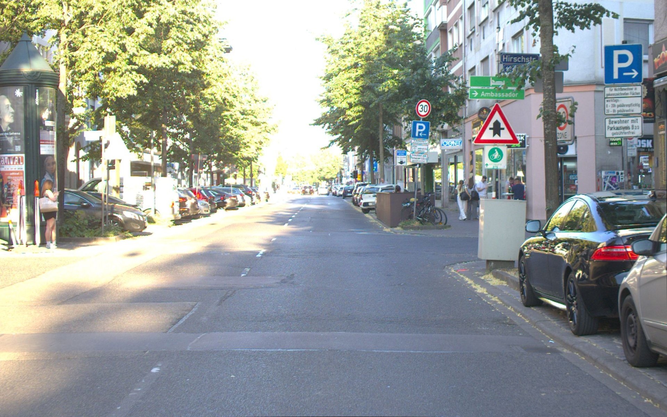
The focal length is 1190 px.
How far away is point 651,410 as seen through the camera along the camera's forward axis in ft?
27.8

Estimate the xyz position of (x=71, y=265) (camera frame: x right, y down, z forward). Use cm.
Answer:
(-499, 117, 2281)

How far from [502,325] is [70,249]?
668 inches

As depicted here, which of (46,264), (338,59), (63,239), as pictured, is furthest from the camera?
(338,59)

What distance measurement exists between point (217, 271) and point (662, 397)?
507 inches

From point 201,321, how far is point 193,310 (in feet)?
3.82

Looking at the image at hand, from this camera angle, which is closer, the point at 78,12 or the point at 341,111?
the point at 78,12

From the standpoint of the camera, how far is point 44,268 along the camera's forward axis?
874 inches

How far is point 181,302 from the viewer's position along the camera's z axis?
15795 mm

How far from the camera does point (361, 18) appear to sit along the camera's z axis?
6726 centimetres

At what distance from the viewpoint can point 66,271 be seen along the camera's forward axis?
2114 centimetres

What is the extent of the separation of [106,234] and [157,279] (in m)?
14.9

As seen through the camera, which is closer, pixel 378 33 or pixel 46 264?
pixel 46 264

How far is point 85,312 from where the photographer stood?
1448 cm

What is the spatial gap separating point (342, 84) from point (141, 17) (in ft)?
124

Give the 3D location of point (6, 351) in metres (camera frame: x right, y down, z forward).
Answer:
(-3.04, 1.37, 11.12)

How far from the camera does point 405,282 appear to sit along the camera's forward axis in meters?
19.2

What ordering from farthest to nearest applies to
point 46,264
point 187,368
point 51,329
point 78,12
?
point 78,12, point 46,264, point 51,329, point 187,368

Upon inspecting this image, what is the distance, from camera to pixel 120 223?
3416 cm

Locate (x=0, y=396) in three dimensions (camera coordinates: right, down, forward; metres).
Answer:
(-2.46, 1.42, 8.85)

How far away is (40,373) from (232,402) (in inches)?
88.7

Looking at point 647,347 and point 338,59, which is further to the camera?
point 338,59

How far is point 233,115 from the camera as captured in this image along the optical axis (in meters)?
67.3
